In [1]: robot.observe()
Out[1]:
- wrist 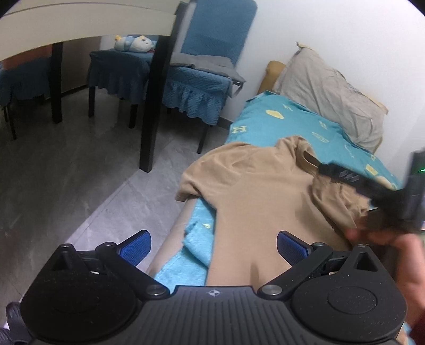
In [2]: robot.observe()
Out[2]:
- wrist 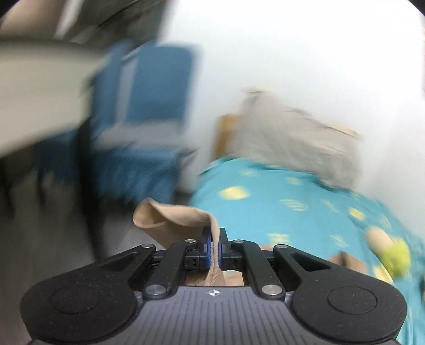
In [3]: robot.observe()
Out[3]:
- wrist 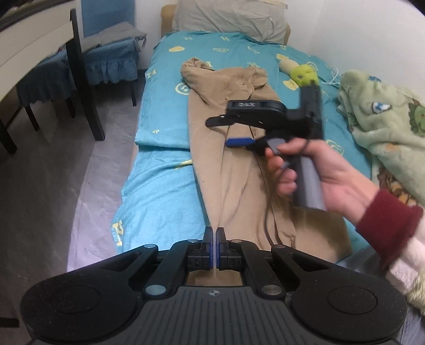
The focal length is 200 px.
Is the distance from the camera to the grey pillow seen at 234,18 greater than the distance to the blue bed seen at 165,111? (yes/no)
yes
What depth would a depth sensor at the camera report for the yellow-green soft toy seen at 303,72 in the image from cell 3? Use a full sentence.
The image puts the yellow-green soft toy seen at 303,72 in the image from cell 3 at a depth of 596mm.
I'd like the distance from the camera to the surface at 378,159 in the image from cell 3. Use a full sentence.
From the lens, the surface at 378,159 in the image from cell 3 is about 423mm away.
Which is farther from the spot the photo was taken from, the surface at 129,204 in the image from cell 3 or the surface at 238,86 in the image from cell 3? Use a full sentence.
Seen from the camera, of the surface at 129,204 in the image from cell 3 and the surface at 238,86 in the image from cell 3 the further one is the surface at 238,86 in the image from cell 3.
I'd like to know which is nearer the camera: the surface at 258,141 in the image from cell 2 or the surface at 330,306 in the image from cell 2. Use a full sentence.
Of the surface at 330,306 in the image from cell 2 and the surface at 258,141 in the image from cell 2, the one nearer the lens is the surface at 330,306 in the image from cell 2.
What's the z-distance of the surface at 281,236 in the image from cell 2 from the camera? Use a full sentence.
From where the picture was taken, the surface at 281,236 in the image from cell 2 is about 394mm away.
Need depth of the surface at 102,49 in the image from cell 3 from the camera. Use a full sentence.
Along the camera's viewing axis, the surface at 102,49 in the image from cell 3 is 667mm out.
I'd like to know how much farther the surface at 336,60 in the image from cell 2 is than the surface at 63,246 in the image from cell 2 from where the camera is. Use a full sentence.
How much farther the surface at 336,60 in the image from cell 2 is than the surface at 63,246 in the image from cell 2 from the camera: 128mm.
